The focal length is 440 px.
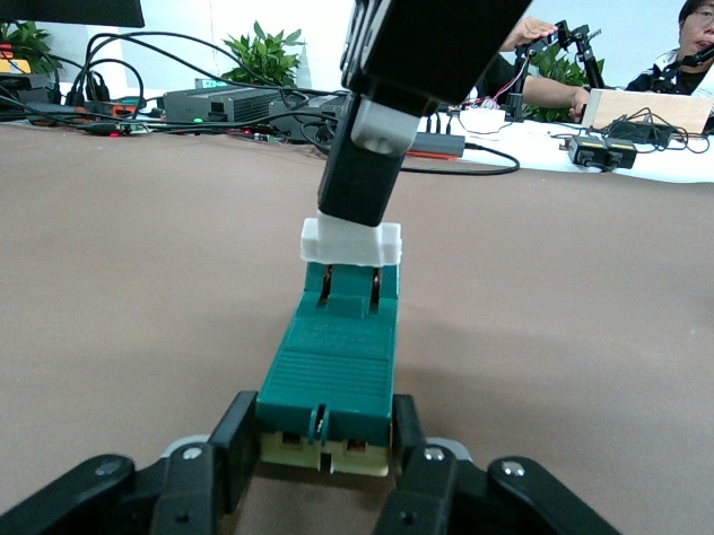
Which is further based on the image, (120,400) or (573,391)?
(573,391)

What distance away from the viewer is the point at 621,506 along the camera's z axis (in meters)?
0.144

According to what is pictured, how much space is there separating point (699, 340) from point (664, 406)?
0.075 m

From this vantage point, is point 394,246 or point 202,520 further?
point 394,246

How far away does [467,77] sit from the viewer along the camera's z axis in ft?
0.447

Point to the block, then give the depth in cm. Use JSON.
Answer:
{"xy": [334, 369], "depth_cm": 15.4}

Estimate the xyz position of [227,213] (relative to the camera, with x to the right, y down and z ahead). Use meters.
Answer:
(-0.109, -0.045, 0.371)

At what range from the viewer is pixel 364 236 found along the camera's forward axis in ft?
0.591

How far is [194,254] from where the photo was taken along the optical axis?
298 mm

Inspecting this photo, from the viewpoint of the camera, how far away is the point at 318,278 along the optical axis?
0.646 ft

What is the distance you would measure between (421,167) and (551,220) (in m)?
0.204

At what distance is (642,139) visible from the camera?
94.3 cm

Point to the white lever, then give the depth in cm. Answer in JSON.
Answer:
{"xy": [350, 237], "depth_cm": 18.1}

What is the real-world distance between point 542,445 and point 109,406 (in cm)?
17.0

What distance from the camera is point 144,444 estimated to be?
15.7cm

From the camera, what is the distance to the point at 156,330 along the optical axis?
0.219 meters

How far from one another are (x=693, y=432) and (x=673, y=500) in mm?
42

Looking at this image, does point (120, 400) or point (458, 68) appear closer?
point (458, 68)

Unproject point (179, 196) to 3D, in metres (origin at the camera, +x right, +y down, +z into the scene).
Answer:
(-0.164, -0.065, 0.403)
